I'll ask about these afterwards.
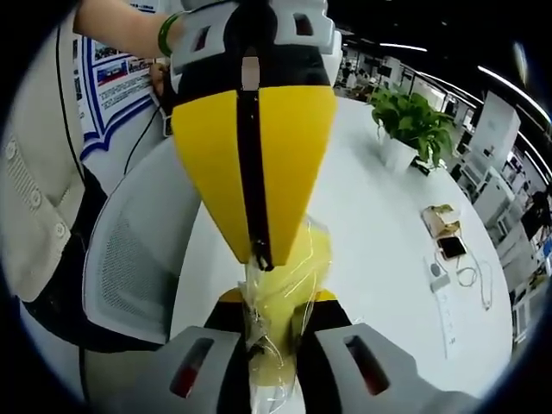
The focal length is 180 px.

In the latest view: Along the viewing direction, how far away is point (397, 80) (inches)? About 142.4 inches.
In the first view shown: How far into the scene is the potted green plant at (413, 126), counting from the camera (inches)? About 16.7 inches.
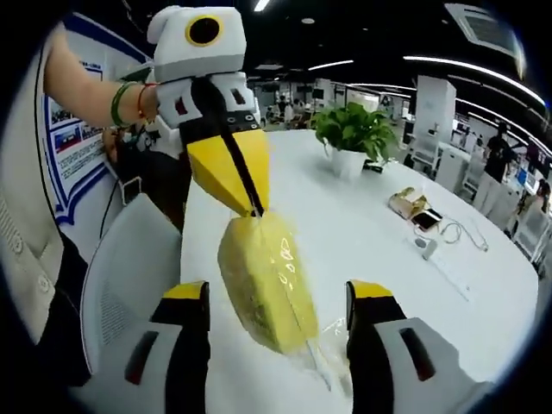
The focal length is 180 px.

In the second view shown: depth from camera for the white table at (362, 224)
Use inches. About 18.9 inches.
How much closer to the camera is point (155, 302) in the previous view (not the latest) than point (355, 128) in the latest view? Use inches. 13.7 inches.
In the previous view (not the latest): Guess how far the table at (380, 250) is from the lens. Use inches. About 14.3 inches.
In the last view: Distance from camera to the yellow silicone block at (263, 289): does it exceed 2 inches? Yes.
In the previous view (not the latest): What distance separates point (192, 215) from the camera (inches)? About 16.7 inches.
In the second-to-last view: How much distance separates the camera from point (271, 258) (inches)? About 3.1 inches.
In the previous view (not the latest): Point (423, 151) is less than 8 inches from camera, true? No.
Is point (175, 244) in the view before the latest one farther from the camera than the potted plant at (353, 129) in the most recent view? No.
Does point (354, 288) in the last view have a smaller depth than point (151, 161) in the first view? Yes.
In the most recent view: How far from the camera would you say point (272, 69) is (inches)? About 179.4 inches.
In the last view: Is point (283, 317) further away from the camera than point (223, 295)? No.
